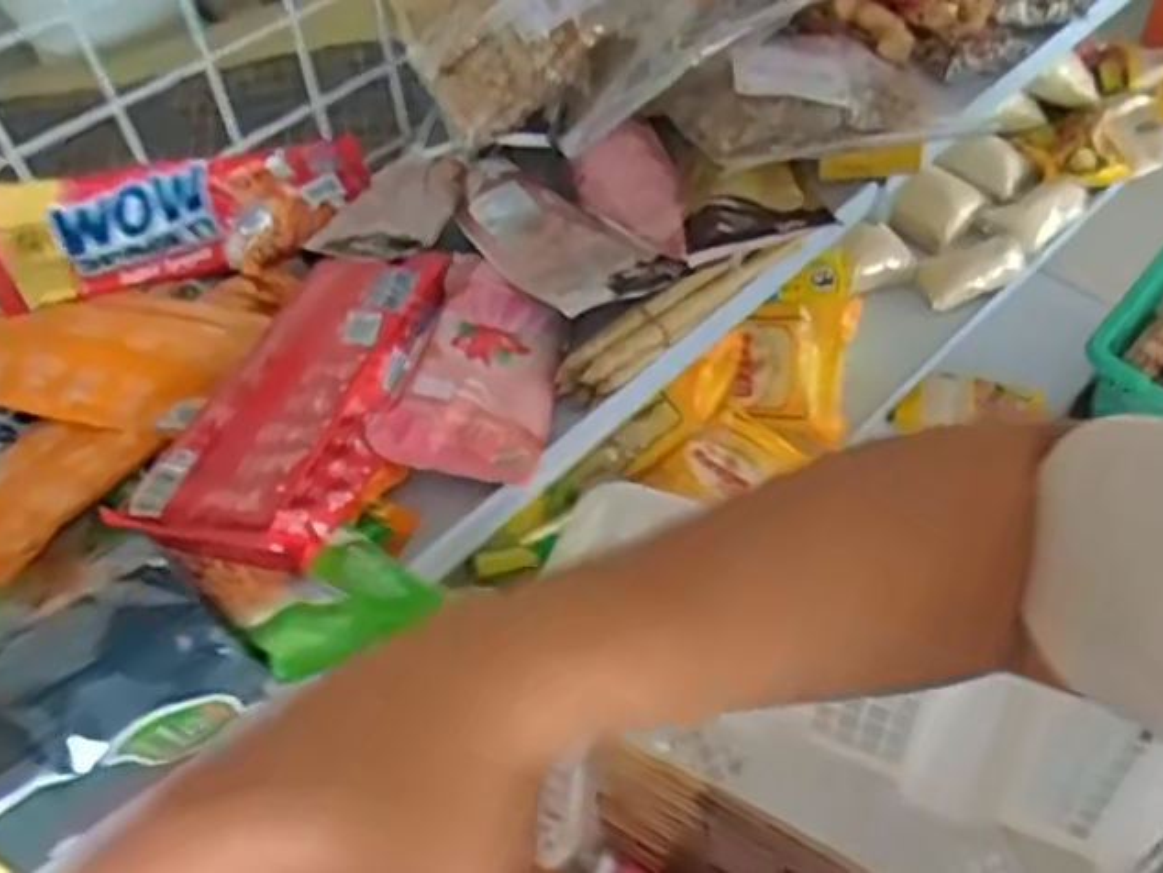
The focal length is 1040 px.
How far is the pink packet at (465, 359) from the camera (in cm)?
60.9
